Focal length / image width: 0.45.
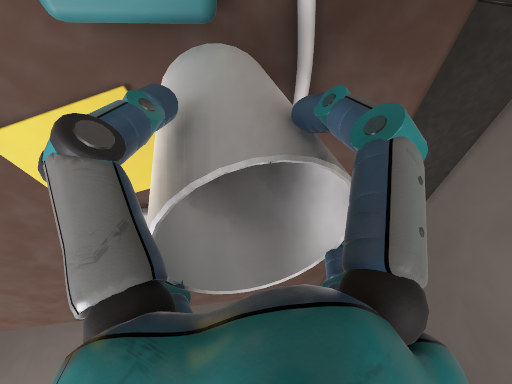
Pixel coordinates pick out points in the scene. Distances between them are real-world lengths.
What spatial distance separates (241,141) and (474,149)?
1919 millimetres

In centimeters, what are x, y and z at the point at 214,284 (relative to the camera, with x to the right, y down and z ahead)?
(-2.4, 5.4, 13.9)

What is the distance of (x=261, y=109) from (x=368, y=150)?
5.8 centimetres

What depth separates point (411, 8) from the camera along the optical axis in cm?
22.8

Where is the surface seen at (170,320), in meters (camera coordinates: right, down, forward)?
(-0.014, 0.021, 0.039)

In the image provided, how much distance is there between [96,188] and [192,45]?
0.226 meters

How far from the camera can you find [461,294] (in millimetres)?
1634

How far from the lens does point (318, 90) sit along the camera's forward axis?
0.911 ft

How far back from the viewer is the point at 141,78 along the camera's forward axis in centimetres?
24.3

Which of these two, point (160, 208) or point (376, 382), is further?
point (160, 208)

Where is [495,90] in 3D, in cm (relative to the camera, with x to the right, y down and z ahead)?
(118.3, -50.1, 118.8)

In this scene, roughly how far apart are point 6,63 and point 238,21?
0.215m

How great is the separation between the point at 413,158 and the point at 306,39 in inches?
8.42

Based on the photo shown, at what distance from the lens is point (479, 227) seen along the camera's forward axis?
1.468 metres

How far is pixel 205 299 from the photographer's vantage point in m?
0.738

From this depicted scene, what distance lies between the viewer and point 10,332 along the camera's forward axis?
2.400 meters

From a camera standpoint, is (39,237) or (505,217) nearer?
(39,237)

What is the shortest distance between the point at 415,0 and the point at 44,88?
0.366 m

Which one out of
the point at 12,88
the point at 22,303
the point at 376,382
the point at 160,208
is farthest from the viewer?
the point at 22,303

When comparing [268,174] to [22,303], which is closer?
[268,174]

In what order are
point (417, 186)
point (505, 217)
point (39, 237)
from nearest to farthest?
point (417, 186)
point (39, 237)
point (505, 217)

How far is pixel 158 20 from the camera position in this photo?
0.177 m

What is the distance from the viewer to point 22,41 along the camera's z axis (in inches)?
8.21
